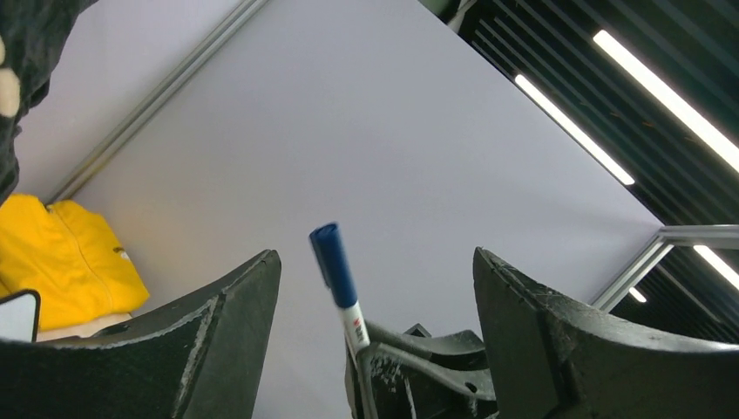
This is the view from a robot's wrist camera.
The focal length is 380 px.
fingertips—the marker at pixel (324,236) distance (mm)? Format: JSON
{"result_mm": 22}
